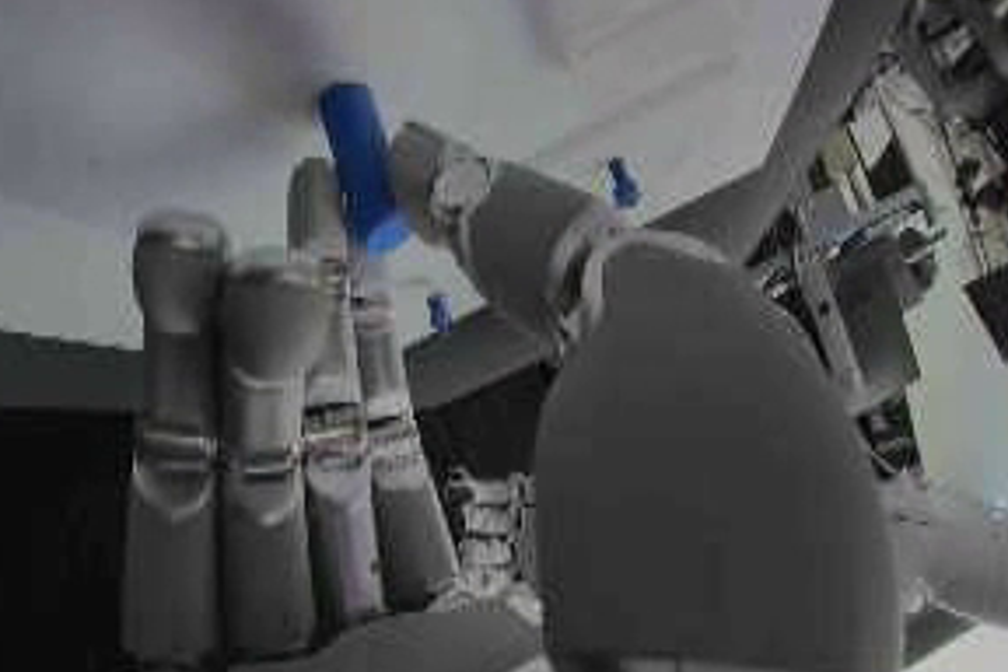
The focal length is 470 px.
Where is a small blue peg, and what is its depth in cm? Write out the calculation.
Location: (355, 162)
Opposite edges: (342, 81), (382, 255)
Size in the image = sqrt((382 - 342)^2 + (255 - 81)^2) = 179 px
True size: about 4.5 cm
Depth = focal length * true size / size in the image = 470 * 4.5 / 179 = 11.8 cm
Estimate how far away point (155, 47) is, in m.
0.094
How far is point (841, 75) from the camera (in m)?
0.228
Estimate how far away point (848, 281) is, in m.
1.070
